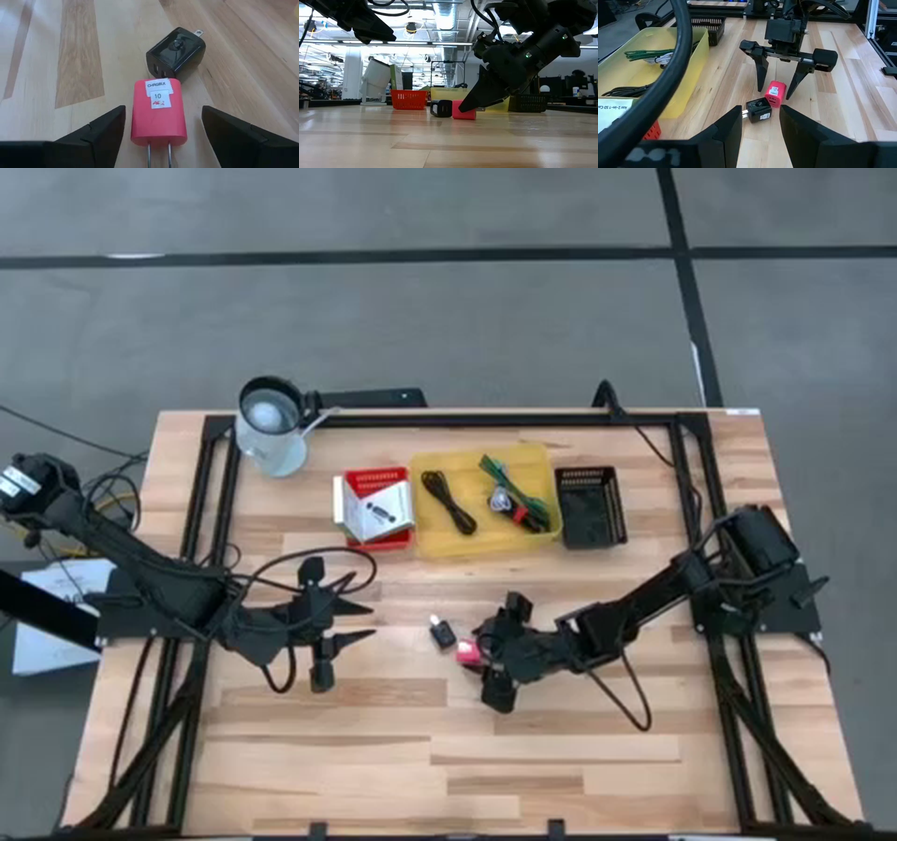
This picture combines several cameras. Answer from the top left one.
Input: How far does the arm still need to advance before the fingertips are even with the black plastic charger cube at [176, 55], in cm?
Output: About 1.8 cm along the axis.
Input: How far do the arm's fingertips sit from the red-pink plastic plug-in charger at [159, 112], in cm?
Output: About 2.1 cm from the red-pink plastic plug-in charger at [159, 112].
